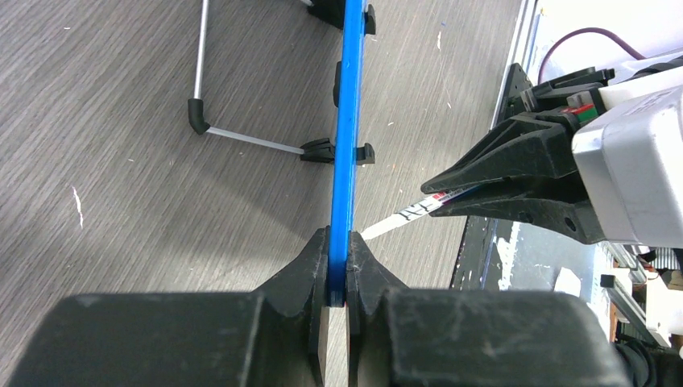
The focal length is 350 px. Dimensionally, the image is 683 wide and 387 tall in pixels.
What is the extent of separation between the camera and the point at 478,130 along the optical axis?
20.16 inches

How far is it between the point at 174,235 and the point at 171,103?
9.6 centimetres

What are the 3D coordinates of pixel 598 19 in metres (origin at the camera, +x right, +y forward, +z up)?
(0.513, 0.688, 0.352)

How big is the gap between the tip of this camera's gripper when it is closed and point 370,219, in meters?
0.216

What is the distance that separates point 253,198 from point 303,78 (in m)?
0.125

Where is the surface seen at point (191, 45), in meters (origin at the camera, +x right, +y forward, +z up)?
(-0.115, 0.264, 0.115)

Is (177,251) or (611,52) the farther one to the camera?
(611,52)

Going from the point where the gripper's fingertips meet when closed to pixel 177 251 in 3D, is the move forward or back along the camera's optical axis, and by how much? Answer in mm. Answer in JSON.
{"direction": "forward", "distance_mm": 97}

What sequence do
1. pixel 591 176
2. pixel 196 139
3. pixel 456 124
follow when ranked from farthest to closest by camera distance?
pixel 456 124 > pixel 196 139 > pixel 591 176

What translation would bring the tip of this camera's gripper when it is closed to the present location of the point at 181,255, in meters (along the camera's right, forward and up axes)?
(-0.112, 0.098, -0.024)

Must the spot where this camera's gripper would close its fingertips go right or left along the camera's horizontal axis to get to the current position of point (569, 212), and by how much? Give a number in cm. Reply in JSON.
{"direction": "right", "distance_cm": 11.1}

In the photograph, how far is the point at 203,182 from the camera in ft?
0.857

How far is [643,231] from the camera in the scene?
0.108 m

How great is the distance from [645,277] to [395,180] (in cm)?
94.6

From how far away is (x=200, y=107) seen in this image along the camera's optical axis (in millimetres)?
260

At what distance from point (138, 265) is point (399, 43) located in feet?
1.183

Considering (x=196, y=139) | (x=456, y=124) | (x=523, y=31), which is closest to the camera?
(x=196, y=139)

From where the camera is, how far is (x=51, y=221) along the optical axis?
0.670ft

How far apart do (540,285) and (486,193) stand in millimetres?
460

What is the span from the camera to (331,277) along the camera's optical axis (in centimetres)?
11.0

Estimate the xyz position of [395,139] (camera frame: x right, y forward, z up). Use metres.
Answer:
(0.061, 0.397, 0.064)

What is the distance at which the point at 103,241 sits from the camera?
0.219 metres

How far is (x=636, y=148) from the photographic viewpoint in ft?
0.330

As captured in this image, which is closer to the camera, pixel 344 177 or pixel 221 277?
pixel 344 177

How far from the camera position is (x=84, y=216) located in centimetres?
21.4

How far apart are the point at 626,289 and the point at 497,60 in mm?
694

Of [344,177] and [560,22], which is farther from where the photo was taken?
[560,22]
